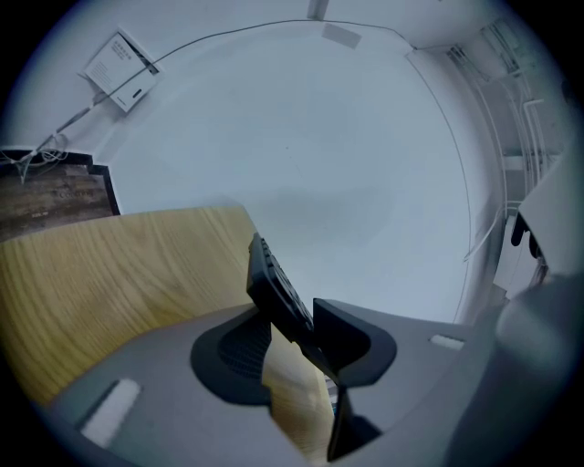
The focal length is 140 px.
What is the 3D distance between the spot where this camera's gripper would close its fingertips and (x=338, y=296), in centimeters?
60.1

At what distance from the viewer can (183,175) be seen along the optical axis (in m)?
0.399

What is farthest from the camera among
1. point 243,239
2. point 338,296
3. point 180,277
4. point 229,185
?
point 338,296

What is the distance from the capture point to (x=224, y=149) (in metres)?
0.401

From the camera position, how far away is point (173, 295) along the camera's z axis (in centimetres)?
10.2

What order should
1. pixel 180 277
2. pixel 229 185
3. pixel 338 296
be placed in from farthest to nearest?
pixel 338 296 > pixel 229 185 > pixel 180 277

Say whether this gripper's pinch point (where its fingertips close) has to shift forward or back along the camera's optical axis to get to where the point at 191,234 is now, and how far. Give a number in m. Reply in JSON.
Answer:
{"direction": "forward", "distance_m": 0.055}

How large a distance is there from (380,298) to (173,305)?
0.859 m

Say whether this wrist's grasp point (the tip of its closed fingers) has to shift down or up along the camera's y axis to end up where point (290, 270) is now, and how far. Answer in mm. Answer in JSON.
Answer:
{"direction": "down", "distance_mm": 95}

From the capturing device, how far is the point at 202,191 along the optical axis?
1.408 feet

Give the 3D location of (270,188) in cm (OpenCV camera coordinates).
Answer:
(-7.3, -15.9, 45.8)

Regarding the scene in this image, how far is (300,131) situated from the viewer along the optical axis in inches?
16.03

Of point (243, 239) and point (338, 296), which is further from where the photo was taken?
point (338, 296)

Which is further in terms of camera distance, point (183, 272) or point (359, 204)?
point (359, 204)

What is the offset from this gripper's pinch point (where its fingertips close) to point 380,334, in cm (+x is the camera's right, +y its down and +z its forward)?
(2.9, -1.2, -6.6)

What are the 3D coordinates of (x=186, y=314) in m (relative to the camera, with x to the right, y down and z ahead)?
(-0.104, 0.079, 0.105)

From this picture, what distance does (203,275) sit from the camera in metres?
0.154

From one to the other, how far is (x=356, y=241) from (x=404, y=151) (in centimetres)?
45.0

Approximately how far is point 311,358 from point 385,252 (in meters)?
0.628

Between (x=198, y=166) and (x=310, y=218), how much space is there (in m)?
0.448

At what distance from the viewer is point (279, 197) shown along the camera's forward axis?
470mm

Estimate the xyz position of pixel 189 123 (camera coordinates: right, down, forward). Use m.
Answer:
(-0.372, -0.404, 0.349)

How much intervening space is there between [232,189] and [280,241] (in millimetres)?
256

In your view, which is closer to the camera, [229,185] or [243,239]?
[243,239]

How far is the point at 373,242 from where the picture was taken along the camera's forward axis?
543 millimetres

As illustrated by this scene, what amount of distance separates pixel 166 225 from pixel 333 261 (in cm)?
54.7

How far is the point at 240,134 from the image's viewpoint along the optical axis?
1.284ft
